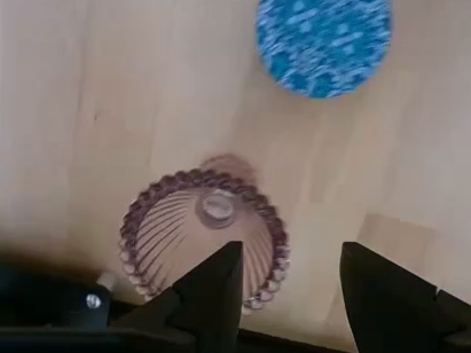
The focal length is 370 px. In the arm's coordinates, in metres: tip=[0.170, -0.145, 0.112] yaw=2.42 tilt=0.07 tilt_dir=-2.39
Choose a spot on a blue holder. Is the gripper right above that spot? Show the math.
Blue holder: pixel (323, 34)
Going straight down, the gripper lands at: (272, 168)
Offset right in the picture ≈ 0.021 m
Offset up in the picture ≈ 0.072 m
Picture right, in the arm's axes = (cos(yaw), sin(yaw)) = (cos(2.42), sin(2.42)) = (-0.751, 0.661)
Picture up, in the arm's axes = (-sin(yaw), cos(yaw)) = (-0.661, -0.751)
Move = offset right × picture right + offset up × picture up = 0.021 × (-0.751, 0.661) + 0.072 × (-0.661, -0.751) = (-0.063, -0.040) m
Goal = tip + move = (0.170, -0.145) + (-0.063, -0.040) = (0.107, -0.185) m
Length of the move = √((-0.063)² + (-0.040)²) = 0.075 m
Lined up (within 0.02 m)? 0.075 ≥ 0.02, so no
